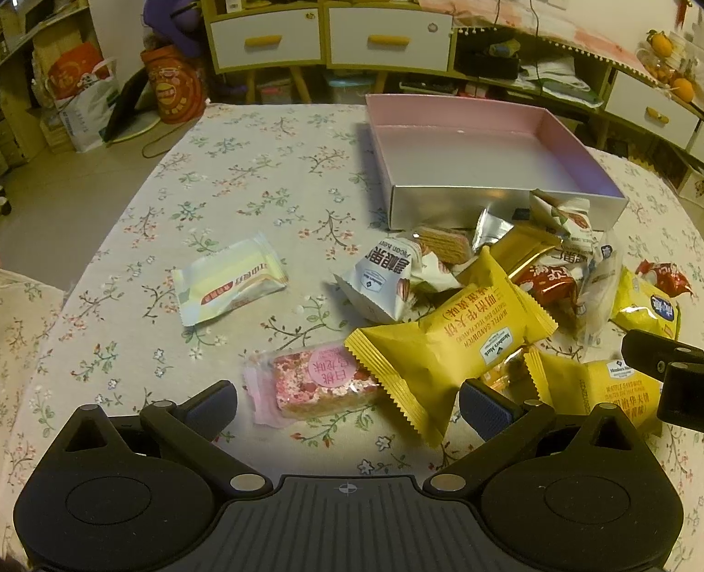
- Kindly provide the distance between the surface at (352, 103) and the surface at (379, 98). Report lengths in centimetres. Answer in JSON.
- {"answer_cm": 82.8}
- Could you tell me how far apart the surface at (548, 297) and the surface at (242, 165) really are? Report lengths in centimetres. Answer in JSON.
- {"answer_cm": 34.0}
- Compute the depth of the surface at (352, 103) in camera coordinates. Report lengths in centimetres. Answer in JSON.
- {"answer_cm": 108.6}
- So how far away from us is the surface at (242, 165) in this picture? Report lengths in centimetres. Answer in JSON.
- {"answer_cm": 36.6}
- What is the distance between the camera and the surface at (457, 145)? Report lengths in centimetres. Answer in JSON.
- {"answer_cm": 38.0}
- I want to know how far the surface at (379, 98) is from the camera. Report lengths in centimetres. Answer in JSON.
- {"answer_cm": 37.1}
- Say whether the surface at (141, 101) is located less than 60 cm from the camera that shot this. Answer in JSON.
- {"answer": false}
